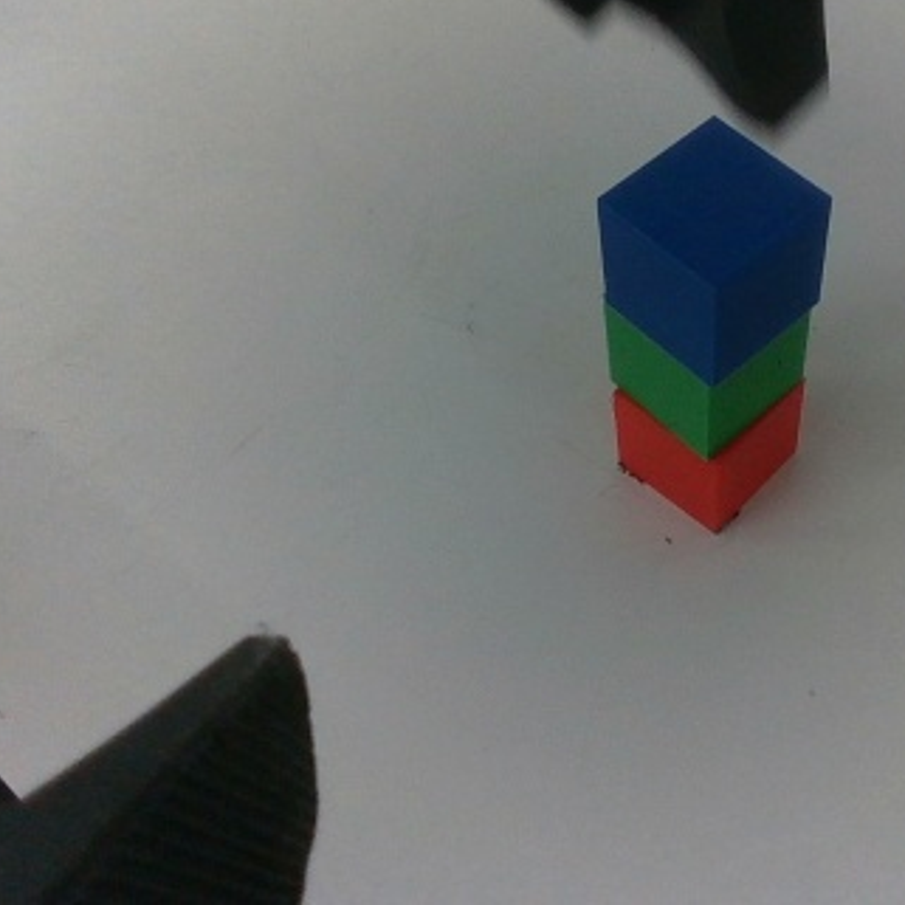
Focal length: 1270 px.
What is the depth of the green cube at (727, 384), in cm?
42.8
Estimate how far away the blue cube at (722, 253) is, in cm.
39.8
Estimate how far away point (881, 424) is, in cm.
49.8
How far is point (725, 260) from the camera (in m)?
0.36
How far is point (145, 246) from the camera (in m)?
0.56
